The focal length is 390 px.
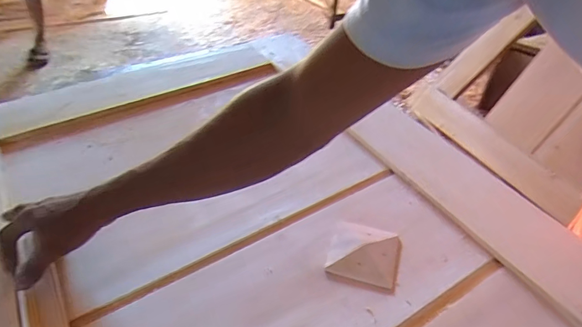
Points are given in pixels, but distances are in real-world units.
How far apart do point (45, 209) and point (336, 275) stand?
0.361m

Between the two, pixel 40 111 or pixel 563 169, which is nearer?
pixel 40 111

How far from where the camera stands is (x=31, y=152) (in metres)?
0.684

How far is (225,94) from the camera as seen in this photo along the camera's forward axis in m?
0.857

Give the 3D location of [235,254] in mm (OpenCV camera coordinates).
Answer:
(-76, 126, 542)

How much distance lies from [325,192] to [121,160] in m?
0.373

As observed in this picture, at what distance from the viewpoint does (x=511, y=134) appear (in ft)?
5.203

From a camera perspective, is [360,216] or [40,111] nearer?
[360,216]

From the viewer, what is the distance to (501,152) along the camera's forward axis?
1.603 metres

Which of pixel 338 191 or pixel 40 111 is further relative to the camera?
pixel 40 111

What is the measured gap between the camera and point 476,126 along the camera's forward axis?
164.0 centimetres

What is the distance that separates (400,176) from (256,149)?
1.121ft

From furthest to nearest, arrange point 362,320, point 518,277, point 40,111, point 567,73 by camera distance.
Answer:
point 567,73 → point 40,111 → point 518,277 → point 362,320

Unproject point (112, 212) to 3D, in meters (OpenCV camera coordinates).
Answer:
(-0.203, 0.056, 0.447)

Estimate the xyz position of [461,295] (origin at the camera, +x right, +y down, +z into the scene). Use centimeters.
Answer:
(21.7, 16.8, 50.0)

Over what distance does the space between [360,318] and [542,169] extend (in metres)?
1.383

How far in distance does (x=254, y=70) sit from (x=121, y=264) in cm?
54.8

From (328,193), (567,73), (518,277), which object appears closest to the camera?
(518,277)

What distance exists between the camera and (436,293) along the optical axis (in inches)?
19.69

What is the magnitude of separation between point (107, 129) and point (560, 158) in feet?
5.122

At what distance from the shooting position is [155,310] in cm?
47.7

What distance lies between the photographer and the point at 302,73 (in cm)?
35.1

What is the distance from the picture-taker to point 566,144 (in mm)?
1482
